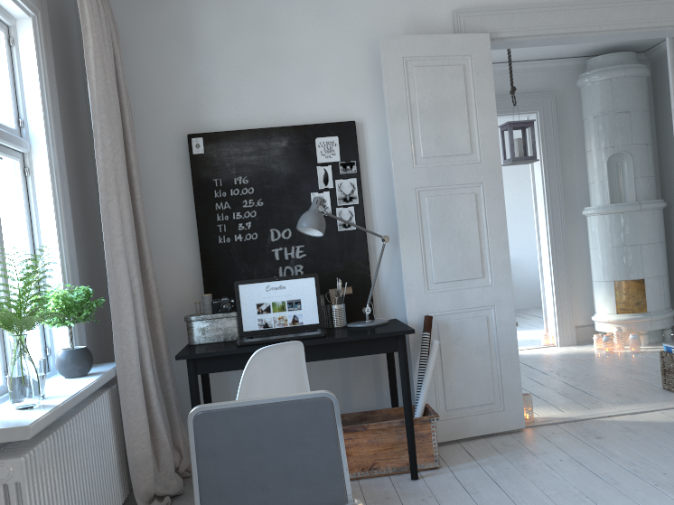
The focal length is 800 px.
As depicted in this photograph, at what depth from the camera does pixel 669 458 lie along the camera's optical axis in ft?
12.6

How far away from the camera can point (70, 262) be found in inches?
149

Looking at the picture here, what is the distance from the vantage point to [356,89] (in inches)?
184

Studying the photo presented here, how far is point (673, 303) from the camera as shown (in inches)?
310

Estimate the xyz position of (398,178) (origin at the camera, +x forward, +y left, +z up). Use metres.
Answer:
(4.52, -0.35, 0.42)

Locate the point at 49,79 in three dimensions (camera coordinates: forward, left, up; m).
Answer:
(3.78, 1.32, 0.79)

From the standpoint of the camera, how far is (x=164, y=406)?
13.6ft

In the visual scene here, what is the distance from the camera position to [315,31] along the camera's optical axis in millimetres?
4661

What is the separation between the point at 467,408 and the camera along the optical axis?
460 cm

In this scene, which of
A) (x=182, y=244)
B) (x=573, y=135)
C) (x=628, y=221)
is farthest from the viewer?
(x=573, y=135)

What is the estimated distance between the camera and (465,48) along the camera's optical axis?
462cm

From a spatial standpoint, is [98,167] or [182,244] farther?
[182,244]

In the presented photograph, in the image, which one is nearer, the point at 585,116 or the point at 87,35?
the point at 87,35

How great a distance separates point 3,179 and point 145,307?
38.8 inches

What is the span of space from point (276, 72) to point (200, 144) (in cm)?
60

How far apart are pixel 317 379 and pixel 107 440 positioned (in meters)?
1.42

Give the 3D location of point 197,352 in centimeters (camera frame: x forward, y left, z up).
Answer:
(388, 67, -48)

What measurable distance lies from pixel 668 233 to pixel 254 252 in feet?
16.4

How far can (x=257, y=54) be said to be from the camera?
4641mm

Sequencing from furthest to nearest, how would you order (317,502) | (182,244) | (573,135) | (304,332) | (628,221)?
1. (573,135)
2. (628,221)
3. (182,244)
4. (304,332)
5. (317,502)

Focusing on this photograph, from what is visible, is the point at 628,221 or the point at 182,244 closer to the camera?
the point at 182,244

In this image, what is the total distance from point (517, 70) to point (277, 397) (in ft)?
20.5

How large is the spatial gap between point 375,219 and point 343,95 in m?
0.74
